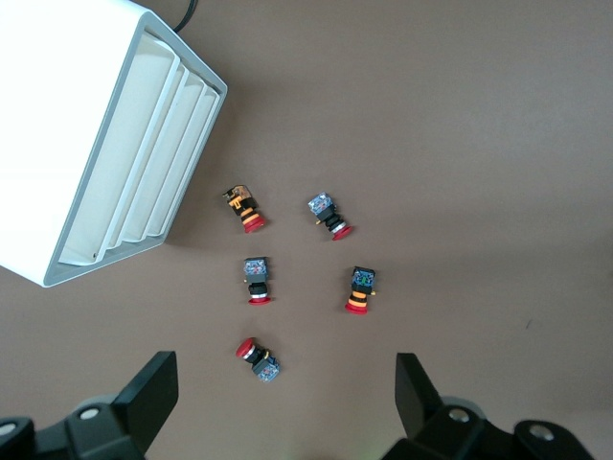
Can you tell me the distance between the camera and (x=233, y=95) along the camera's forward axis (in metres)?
0.603

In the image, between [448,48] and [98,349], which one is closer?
[448,48]

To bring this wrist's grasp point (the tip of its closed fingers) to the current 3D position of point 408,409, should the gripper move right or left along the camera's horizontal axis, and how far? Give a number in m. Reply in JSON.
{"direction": "right", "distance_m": 0.045}

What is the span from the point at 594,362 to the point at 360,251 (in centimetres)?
45.9

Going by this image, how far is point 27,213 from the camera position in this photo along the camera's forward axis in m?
0.363

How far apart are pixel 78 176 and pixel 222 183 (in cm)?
28.1

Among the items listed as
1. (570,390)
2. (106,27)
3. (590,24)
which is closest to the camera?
(106,27)

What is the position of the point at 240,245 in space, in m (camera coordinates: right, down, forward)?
(-0.118, 0.020, 0.639)

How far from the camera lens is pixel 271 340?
661mm

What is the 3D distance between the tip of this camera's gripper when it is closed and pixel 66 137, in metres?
0.327

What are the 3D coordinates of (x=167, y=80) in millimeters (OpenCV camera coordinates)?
(-161, -175, 418)

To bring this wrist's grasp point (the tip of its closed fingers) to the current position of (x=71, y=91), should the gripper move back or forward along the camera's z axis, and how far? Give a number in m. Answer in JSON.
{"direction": "forward", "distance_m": 0.179}

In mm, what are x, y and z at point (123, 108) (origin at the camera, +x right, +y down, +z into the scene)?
(-194, -130, 383)

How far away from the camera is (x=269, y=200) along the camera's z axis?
0.626m

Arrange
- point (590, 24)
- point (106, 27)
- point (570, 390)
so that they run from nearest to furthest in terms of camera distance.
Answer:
point (106, 27), point (590, 24), point (570, 390)

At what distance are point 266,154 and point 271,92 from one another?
0.328 feet

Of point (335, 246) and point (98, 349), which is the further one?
point (98, 349)

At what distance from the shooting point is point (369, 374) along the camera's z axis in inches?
26.11

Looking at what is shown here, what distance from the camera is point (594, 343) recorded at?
0.643 meters

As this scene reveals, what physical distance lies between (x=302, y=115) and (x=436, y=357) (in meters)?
0.478

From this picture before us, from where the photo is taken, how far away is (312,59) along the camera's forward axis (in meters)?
0.592

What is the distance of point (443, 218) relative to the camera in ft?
2.037

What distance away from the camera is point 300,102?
60.2 cm

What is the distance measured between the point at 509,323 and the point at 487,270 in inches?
4.09

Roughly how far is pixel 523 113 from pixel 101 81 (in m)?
0.597

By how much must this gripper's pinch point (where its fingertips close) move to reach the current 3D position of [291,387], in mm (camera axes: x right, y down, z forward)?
(-22, 216, 508)

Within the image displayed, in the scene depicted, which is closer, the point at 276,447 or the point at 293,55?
the point at 293,55
